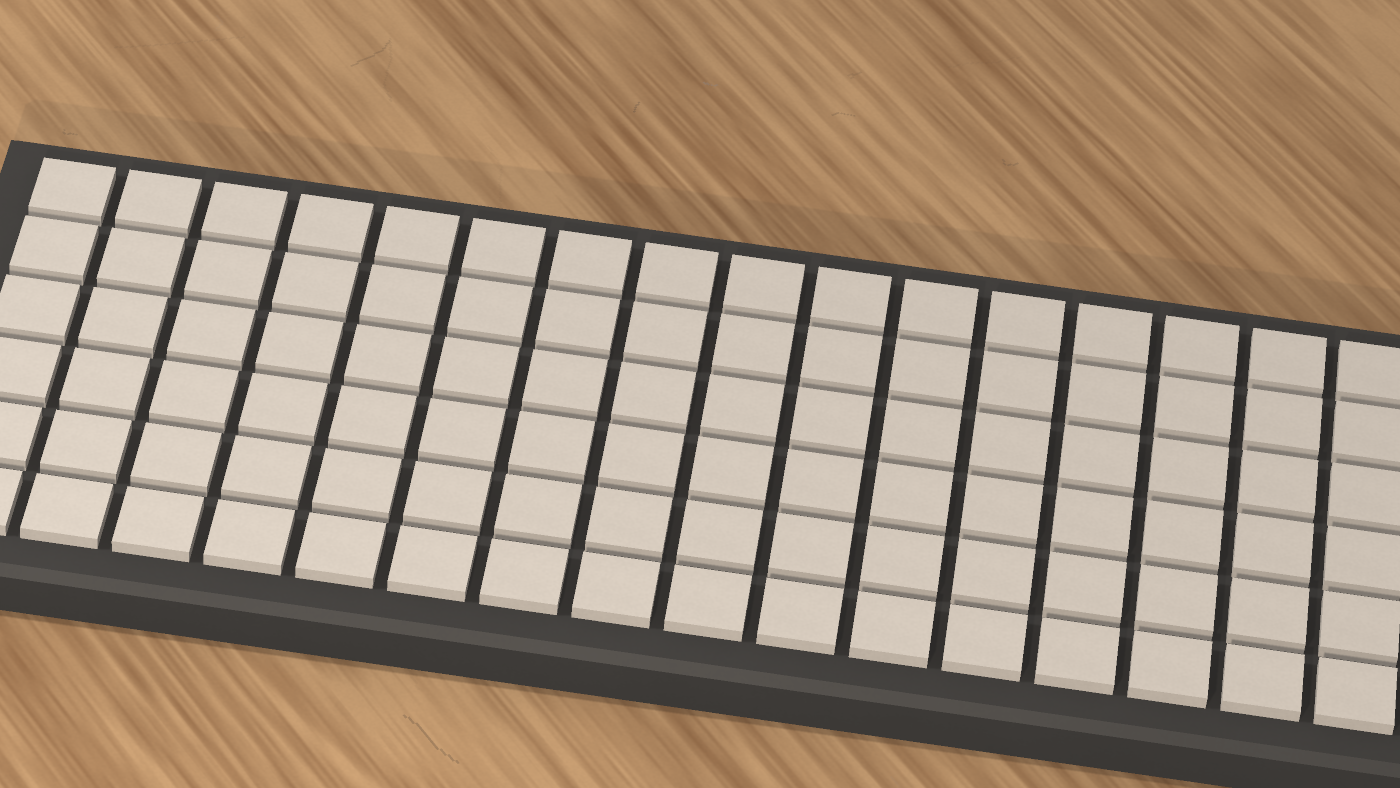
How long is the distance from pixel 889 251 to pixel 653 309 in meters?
0.069

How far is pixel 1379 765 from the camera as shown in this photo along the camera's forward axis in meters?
1.116

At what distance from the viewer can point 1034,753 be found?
112.5cm

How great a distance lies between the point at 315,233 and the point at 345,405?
2.09 inches

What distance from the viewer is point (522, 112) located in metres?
1.259

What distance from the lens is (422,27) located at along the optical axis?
1278mm

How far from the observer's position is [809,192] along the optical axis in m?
1.247

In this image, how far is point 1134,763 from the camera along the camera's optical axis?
1123 mm

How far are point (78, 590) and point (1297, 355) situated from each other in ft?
0.880

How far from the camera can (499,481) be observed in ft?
3.789

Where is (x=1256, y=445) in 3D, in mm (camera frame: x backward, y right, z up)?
(-1176, 118, -11)

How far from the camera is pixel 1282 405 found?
1184mm

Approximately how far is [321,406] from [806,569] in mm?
109

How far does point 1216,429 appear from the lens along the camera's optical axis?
1.177 metres

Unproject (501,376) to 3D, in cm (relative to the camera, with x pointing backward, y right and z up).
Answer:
(-117.3, -4.2, 0.4)

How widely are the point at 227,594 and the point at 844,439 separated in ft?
0.447

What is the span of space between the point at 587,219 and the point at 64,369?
0.132 metres

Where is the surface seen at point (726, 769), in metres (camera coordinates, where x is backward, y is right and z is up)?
(-1.121, 0.005, -0.076)
